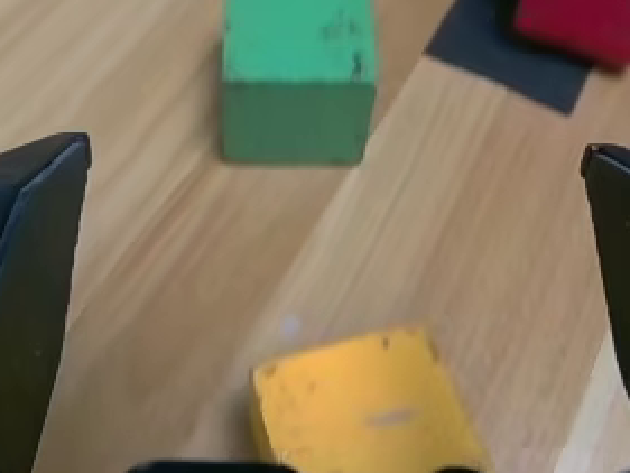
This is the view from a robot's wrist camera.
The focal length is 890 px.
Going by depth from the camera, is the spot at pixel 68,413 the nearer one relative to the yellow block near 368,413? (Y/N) N
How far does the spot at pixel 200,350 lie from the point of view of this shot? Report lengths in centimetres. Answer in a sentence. The distance between the lens and the spot at pixel 200,350 is 22.0 centimetres.
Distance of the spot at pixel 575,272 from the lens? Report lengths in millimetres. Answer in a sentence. In this image, the depth of the spot at pixel 575,272 is roughly 238 millimetres.
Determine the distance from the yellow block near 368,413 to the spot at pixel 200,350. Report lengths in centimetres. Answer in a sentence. A string stretched from the yellow block near 368,413 to the spot at pixel 200,350 would measure 5.9 centimetres.
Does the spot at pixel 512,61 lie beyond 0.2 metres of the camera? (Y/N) Y
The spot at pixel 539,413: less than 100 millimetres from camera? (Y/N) N
